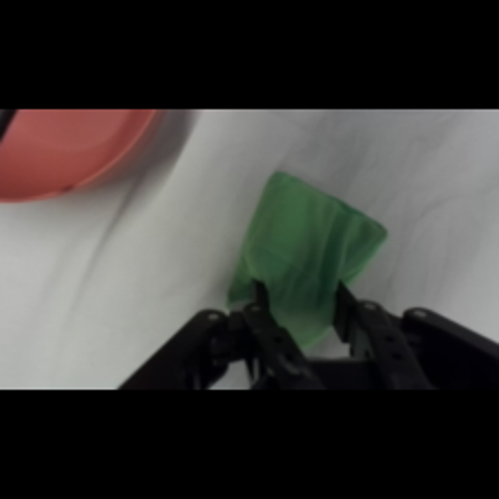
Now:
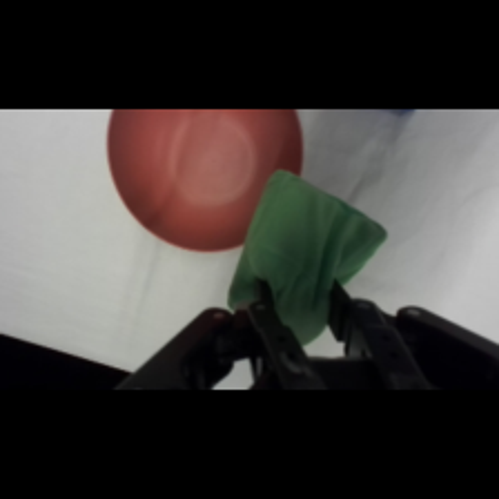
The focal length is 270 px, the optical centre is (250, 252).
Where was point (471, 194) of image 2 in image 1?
[435, 202]
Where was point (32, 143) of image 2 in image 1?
out of view
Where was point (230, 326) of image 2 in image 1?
on the gripper
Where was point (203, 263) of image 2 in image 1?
[22, 243]
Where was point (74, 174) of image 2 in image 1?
out of view
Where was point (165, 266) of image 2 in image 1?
out of view
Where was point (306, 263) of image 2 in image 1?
moved
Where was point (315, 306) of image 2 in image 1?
moved
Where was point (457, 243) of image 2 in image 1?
[413, 270]
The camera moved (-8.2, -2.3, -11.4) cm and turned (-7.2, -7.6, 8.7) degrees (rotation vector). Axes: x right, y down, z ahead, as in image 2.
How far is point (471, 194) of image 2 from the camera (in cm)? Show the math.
In image 1: (435, 202)
Lens distortion: small
With the camera's turn undone = (435, 202) rotated by (7.2, 7.6, -8.7) degrees = (488, 123)
Disparity in y = 123 - 194 = -71 px
Pixels from centre = 123 - 252 = -129 px
Depth = (focal length × move down - pixels from centre × move ahead) / disparity = (270 × (-2.3) - (-129) × (-11.4)) / (-71) = (-621 - 1470.6) / (-71) = -2091.6 / (-71) = 29.5 cm
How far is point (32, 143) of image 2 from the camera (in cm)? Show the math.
In image 1: out of view, so can't triangulate
Estimated depth ≈ 30.5 cm
